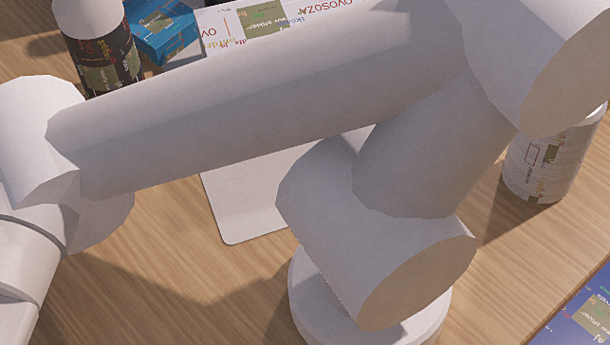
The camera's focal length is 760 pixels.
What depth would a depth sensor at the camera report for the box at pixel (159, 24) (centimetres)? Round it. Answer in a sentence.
From the viewpoint of this photo, the box at pixel (159, 24) is 82cm away.
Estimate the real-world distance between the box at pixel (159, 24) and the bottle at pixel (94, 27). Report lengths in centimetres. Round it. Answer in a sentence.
Taking depth into account, the box at pixel (159, 24) and the bottle at pixel (94, 27) are 14cm apart.
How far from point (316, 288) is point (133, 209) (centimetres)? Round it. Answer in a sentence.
Taking depth into account, point (133, 209) and point (316, 288) are 21cm apart.
